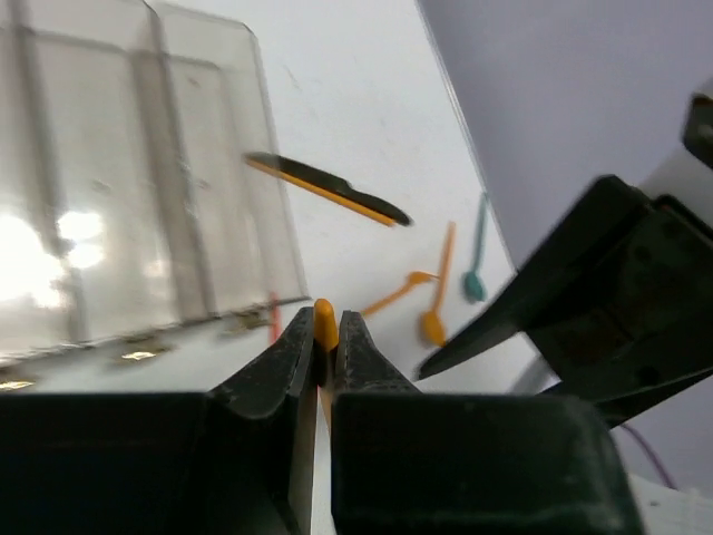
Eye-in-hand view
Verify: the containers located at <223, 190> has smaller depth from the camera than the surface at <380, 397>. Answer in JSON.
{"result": false}
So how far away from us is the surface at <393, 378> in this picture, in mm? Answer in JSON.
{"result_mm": 87}
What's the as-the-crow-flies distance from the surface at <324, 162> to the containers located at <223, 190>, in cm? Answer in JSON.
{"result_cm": 12.3}
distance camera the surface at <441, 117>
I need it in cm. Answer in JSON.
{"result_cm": 60.8}
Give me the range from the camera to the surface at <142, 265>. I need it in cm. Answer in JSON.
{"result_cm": 32.7}
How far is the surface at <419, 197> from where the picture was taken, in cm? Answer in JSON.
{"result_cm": 55.1}
